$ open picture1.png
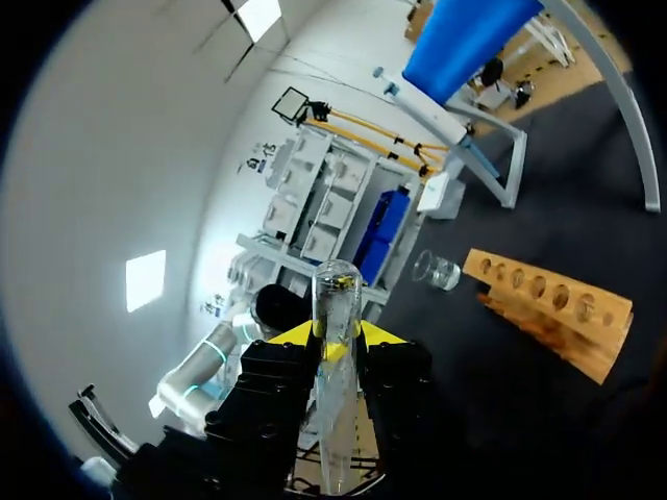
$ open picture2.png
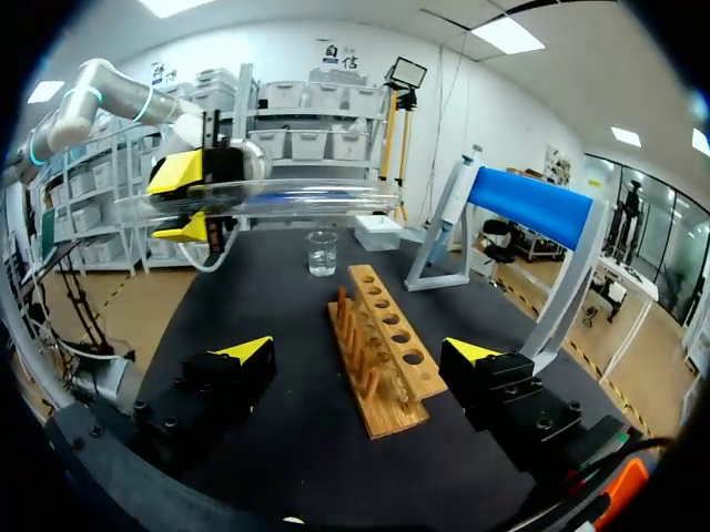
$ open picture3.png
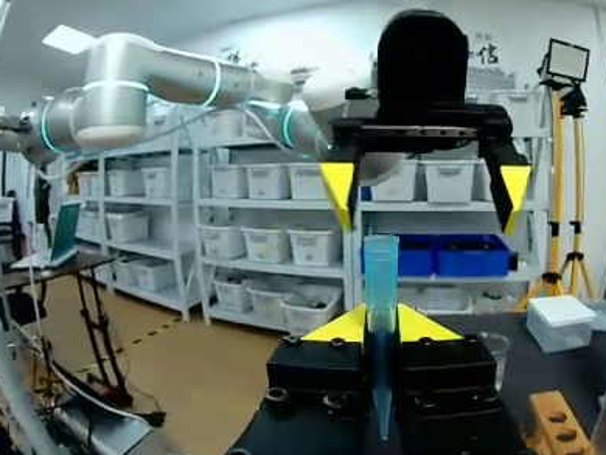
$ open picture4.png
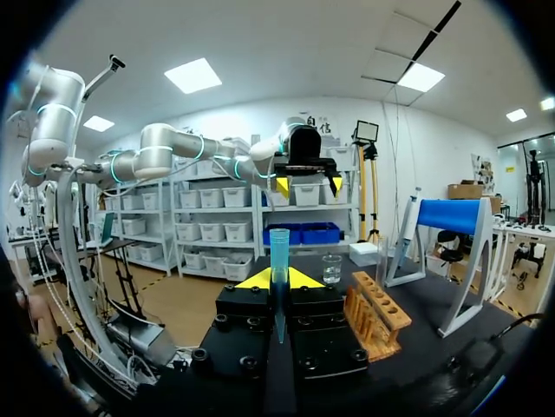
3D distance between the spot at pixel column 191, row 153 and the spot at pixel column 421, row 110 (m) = 3.7
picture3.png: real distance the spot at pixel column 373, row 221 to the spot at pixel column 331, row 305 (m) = 0.8
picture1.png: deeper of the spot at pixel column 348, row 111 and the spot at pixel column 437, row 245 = spot at pixel column 348, row 111
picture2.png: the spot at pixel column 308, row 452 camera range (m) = 0.2
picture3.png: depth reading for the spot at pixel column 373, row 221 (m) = 2.4
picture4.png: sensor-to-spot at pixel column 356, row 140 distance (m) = 1.7
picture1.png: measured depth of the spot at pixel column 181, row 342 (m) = 2.6
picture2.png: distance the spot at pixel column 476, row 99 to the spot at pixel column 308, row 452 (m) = 3.4
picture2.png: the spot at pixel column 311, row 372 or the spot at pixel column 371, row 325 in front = spot at pixel column 311, row 372
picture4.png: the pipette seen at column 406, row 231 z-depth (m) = 0.4
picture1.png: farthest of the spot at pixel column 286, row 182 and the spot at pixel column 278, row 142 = spot at pixel column 278, row 142
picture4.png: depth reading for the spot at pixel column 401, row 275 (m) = 0.5
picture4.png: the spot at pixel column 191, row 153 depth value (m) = 0.6
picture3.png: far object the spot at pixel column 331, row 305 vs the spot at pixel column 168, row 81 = spot at pixel column 331, row 305
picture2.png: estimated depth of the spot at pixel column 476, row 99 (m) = 2.2
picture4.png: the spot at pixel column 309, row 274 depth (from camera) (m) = 0.6
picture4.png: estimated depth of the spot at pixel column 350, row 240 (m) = 2.0
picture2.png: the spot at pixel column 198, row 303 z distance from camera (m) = 0.4
